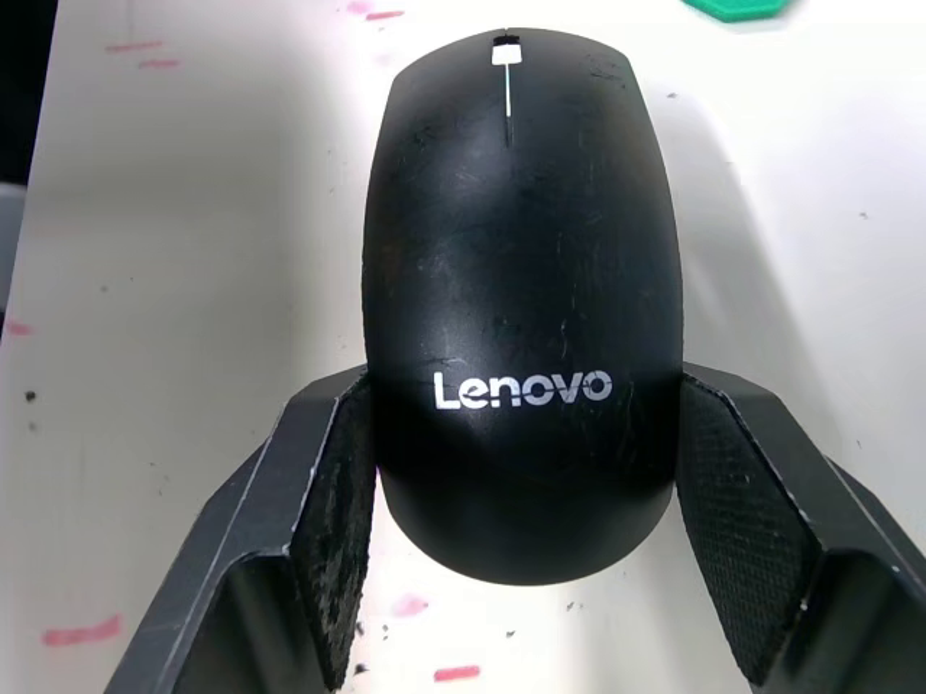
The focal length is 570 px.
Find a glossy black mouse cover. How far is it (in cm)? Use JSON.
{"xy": [523, 271], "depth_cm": 8.4}
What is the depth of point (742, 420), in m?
0.07
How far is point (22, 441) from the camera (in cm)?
15.9
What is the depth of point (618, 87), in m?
0.10
